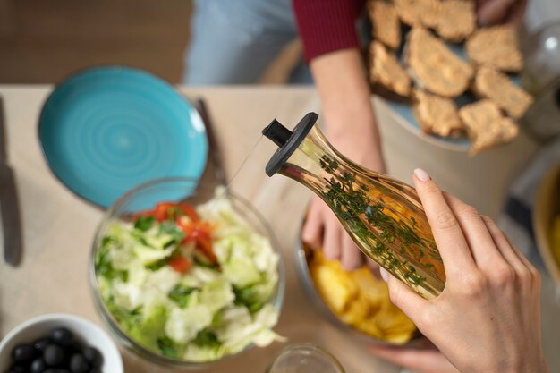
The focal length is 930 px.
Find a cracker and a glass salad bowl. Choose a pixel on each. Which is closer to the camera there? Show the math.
Cracker: pixel (436, 64), depth ~ 123.5 cm
Glass salad bowl: pixel (186, 273), depth ~ 102.5 cm
Depths: 102.5 < 123.5
Closer: glass salad bowl
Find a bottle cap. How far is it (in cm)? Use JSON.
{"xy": [286, 139], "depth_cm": 81.5}
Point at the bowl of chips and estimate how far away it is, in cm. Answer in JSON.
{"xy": [352, 300], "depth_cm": 105.8}
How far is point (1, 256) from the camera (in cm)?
105.0
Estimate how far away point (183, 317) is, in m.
0.98
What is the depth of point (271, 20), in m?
1.38
